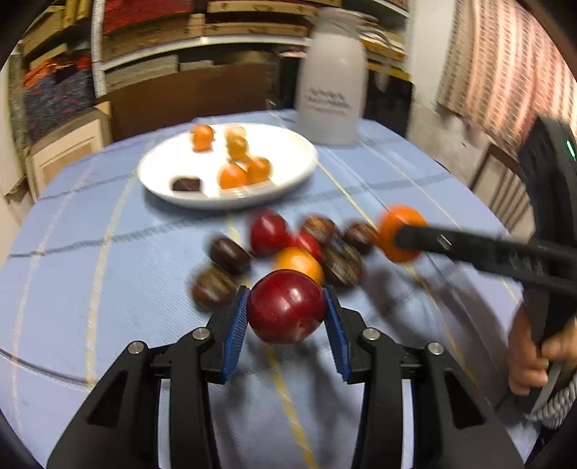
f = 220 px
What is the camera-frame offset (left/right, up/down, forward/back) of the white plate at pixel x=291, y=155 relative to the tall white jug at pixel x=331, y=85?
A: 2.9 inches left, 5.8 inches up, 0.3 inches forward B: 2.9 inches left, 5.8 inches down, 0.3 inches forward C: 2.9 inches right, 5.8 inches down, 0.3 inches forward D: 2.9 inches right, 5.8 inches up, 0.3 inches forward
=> B: 2.9 inches left, 5.8 inches down, 0.3 inches forward
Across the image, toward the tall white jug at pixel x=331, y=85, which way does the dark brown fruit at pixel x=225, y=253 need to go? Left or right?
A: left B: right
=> B: right
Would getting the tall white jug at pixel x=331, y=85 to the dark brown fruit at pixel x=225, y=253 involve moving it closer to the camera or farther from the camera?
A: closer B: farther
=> A: closer
